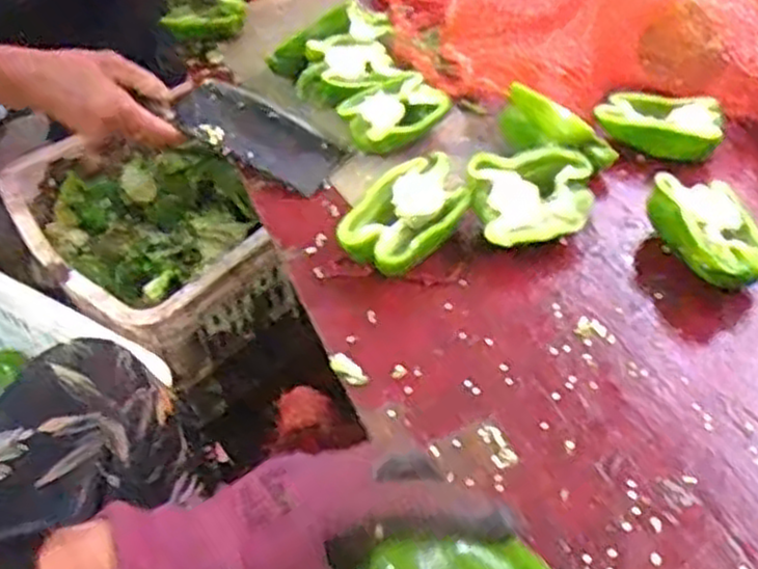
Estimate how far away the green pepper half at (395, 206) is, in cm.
66.8
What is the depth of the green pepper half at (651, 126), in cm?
74.3
